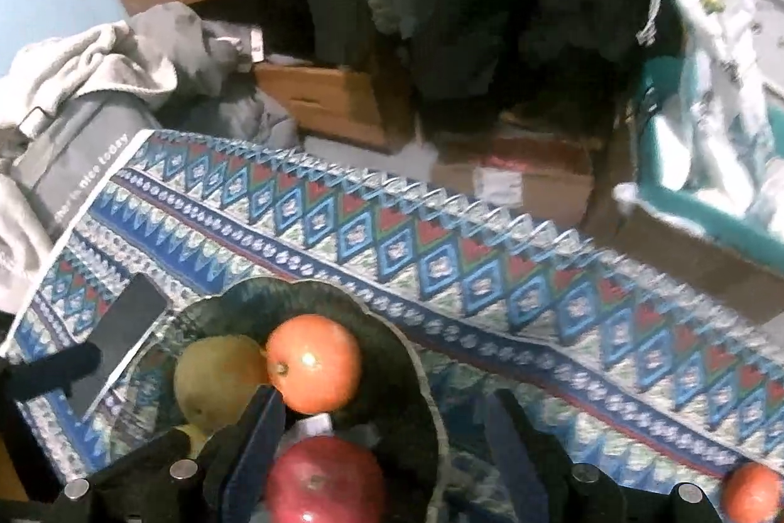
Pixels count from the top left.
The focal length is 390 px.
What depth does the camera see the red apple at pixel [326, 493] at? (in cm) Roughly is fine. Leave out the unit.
18
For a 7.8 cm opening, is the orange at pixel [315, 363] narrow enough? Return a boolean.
true
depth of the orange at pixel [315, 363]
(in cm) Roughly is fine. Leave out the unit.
22
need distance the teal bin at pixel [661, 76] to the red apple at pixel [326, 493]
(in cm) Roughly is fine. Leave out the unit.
55
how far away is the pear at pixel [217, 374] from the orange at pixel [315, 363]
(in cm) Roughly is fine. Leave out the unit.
6
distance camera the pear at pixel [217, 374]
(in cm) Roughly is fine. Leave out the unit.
22
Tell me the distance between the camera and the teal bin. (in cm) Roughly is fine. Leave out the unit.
33
